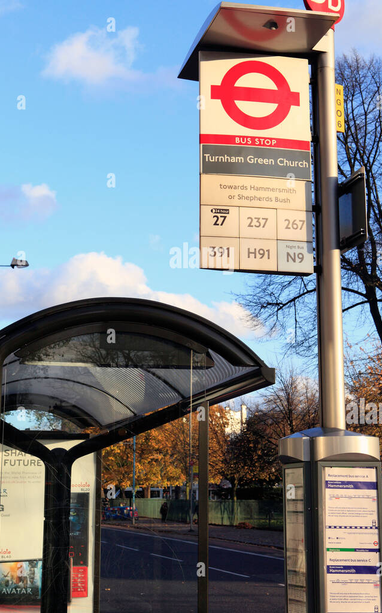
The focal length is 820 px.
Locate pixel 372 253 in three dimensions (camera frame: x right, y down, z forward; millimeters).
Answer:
(6126, -1792, 27762)

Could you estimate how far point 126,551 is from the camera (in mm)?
7501

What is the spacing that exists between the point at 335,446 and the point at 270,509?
116ft

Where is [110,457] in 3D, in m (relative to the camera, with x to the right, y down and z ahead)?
(-0.77, 1.43, 7.90)

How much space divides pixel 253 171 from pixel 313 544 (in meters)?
2.77

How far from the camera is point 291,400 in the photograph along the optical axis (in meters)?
46.4

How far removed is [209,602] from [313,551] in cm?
1045

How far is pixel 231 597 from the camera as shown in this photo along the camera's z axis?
16069 mm

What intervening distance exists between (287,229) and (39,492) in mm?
3174

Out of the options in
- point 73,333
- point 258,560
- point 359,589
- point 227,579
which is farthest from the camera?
point 258,560

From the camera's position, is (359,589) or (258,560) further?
(258,560)

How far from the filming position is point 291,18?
6.26 metres

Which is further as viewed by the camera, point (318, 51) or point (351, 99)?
point (351, 99)

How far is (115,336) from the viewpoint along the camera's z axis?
672 cm

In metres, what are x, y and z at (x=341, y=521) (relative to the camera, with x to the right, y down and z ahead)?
(1.01, 1.44, 5.52)

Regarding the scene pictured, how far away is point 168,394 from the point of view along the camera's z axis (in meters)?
7.56

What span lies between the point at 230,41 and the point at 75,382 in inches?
125

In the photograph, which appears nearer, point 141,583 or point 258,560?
point 141,583

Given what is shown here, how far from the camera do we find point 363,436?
18.7ft

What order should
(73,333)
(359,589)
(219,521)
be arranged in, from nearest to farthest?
(359,589)
(73,333)
(219,521)

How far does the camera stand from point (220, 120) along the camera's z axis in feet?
20.9

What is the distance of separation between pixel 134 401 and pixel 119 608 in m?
1.84

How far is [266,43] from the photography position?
21.4 ft
